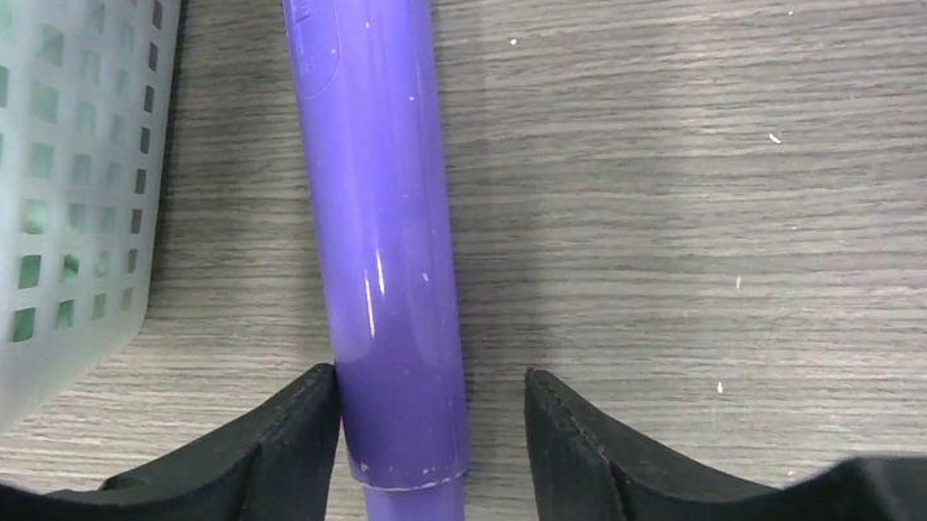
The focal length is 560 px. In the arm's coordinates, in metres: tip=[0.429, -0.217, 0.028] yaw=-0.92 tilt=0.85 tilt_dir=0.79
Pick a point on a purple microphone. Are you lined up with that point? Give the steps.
Purple microphone: at (361, 35)
Where the gripper would land, going straight down: (430, 379)
Gap right in the picture ≈ -0.010 m
Gap up in the picture ≈ 0.077 m
Picture right, in the arm's axes = (cos(yaw), sin(yaw)) = (cos(-0.92), sin(-0.92)) = (0.606, -0.796)
Picture up, in the arm's axes = (-sin(yaw), cos(yaw)) = (0.796, 0.606)
Move = gap right * picture right + gap up * picture up = -0.010 * (0.606, -0.796) + 0.077 * (0.796, 0.606) = (0.055, 0.055) m
Goal = tip + move = (0.429, -0.217) + (0.055, 0.055) = (0.484, -0.162) m
Distance to move = sqrt(0.055^2 + 0.055^2) = 0.078 m
Lined up (within 0.02 m)? 0.078 >= 0.02, so no
